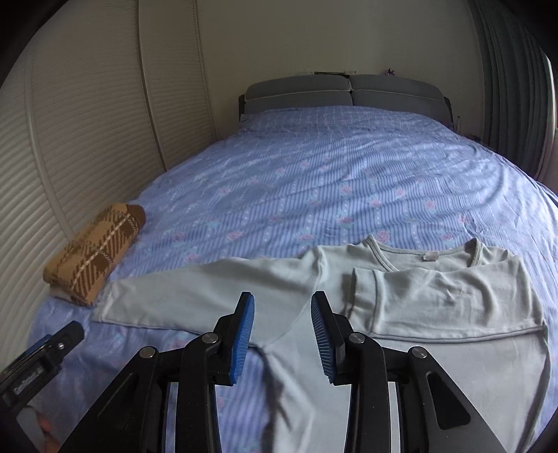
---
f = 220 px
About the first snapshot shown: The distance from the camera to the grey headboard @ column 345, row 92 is 135.8 cm.
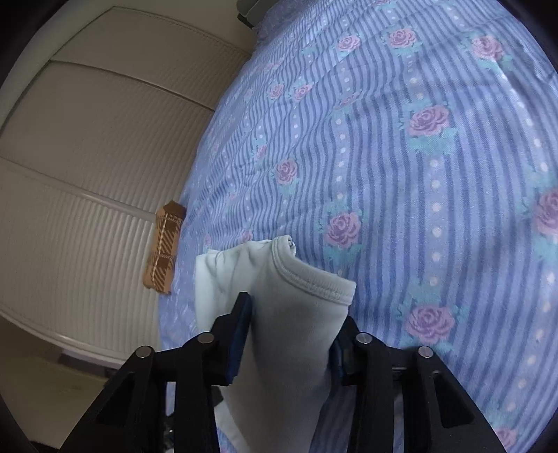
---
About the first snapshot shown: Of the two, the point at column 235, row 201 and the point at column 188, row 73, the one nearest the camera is the point at column 235, row 201.
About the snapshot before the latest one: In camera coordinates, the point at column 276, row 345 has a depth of 17.6 cm.
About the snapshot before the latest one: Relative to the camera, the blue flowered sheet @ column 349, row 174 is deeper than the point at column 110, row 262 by 13.5 cm.
